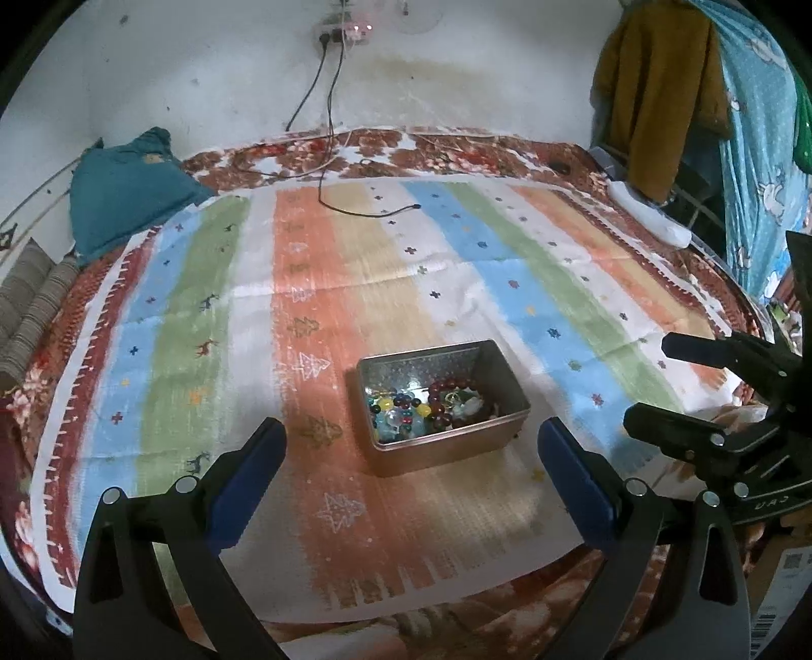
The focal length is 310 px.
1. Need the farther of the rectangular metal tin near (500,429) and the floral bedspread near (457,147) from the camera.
the floral bedspread
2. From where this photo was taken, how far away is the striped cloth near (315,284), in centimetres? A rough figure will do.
44 cm
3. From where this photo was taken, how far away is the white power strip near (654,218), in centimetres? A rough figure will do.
79 cm
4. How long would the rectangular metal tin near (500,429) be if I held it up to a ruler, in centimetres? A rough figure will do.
17 cm
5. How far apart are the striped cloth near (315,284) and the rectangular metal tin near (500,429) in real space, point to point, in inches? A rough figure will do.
13 in
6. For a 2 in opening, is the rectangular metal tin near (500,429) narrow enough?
no
